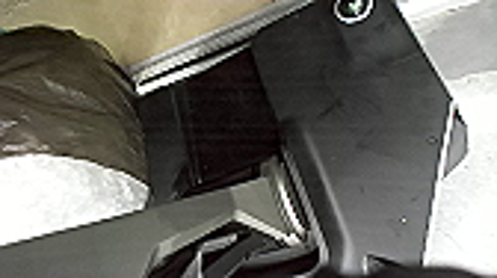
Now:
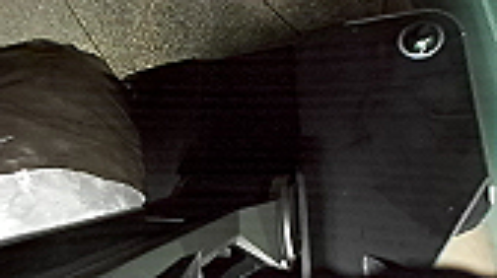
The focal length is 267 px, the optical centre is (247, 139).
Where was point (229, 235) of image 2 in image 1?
[226, 209]
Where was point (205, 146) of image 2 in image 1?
[194, 161]
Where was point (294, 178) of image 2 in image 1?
[281, 158]
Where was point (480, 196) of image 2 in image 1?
[453, 120]
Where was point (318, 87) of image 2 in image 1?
[280, 73]
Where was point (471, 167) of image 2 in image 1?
[435, 96]
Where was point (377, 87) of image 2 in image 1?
[331, 56]
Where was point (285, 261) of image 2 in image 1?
[294, 234]
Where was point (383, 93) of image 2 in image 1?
[337, 59]
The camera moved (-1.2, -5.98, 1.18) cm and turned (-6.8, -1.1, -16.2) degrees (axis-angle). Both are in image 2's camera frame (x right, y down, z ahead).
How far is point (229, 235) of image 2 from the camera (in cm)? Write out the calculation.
In image 1: (226, 209)
Lens distortion: small
With the camera's turn undone = (226, 209) rotated by (6.8, 1.1, 16.2) degrees = (218, 169)
Disparity in y = 169 - 235 = -66 px
Pixels from centre = 169 - 139 = 30 px
Depth = (focal length * move down - pixels from centre * move ahead) / disparity = (267 * (-5.98) - 30 * 1.18) / (-66) = (-1596.66 - 35.4) / (-66) = -1632.06 / (-66) = 24.7 cm
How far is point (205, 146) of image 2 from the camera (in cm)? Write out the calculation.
In image 1: (194, 161)
Lens distortion: small
With the camera's turn undone = (194, 161) rotated by (6.8, 1.1, 16.2) degrees = (200, 115)
Disparity in y = 115 - 146 = -31 px
Pixels from centre = 115 - 139 = -24 px
Depth = (focal length * move down - pixels from centre * move ahead) / disparity = (267 * (-5.98) - (-24) * 1.18) / (-31) = (-1596.66 - (-28.32)) / (-31) = -1568.34 / (-31) = 50.6 cm
